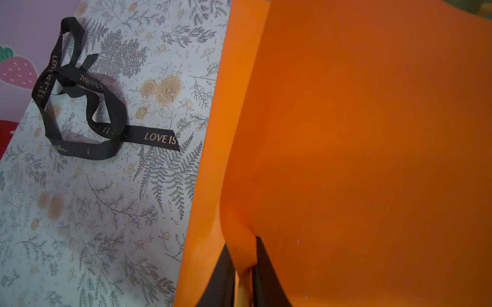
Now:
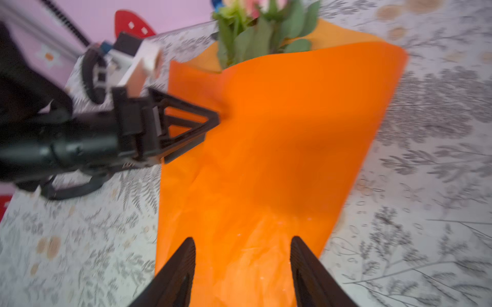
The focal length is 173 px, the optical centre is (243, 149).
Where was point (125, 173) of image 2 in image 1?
[147, 148]
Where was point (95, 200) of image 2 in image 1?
[106, 170]
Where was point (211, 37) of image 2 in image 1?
out of view
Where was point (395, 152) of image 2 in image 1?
out of view
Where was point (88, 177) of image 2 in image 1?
[101, 137]
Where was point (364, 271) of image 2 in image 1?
out of view
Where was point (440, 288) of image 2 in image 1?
out of view
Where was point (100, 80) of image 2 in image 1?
moved
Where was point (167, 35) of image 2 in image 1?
out of view
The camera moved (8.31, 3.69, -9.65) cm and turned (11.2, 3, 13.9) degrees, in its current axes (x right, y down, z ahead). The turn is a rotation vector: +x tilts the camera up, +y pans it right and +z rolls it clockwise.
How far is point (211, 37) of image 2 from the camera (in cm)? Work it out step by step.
Same point in image 1: out of view, so can't triangulate
Depth by eye ≈ 36.5 cm
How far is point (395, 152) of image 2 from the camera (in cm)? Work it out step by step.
Same point in image 1: out of view, so can't triangulate
Depth by eye ≈ 19.6 cm
